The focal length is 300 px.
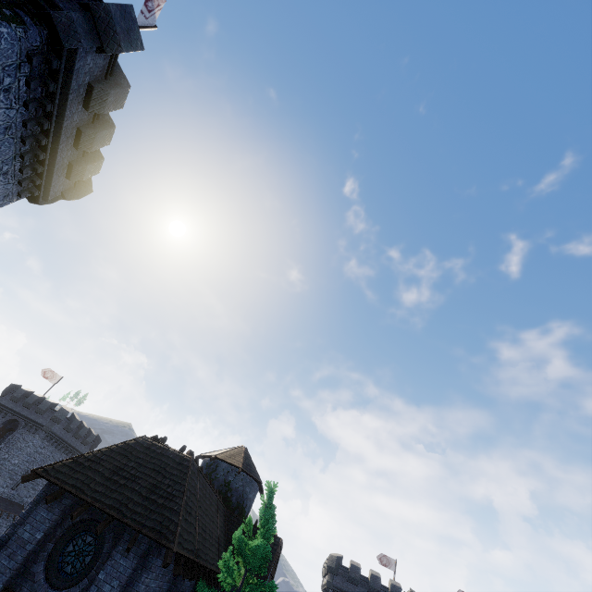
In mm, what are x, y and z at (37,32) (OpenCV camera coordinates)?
(-8352, -8502, 9562)

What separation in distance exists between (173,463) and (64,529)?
166 inches

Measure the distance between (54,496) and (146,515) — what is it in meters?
3.80

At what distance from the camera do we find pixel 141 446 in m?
14.8

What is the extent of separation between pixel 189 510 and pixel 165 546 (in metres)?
2.41

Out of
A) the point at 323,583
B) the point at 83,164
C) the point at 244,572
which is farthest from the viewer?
the point at 323,583

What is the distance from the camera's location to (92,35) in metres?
10.5

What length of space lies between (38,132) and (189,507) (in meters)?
17.7

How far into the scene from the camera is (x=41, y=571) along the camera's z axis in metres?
10.6

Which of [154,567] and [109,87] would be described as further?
[109,87]

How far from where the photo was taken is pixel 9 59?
9469mm

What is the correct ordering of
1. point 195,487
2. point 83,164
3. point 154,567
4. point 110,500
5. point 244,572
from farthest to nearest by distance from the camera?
point 83,164 → point 195,487 → point 244,572 → point 110,500 → point 154,567

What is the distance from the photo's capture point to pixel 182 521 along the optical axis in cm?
1196

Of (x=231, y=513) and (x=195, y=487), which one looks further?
(x=231, y=513)

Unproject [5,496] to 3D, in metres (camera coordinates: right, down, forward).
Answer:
(-36.61, 25.20, 37.25)

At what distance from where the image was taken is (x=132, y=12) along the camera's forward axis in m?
11.3

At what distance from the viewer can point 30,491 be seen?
132ft

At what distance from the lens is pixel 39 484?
41250mm

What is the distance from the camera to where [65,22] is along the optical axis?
31.9 feet

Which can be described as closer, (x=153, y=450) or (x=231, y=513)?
(x=153, y=450)

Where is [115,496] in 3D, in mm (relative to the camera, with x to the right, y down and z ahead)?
(-7346, 8135, 12023)

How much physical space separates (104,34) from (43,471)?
56.9ft

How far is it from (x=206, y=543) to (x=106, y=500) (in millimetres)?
6507
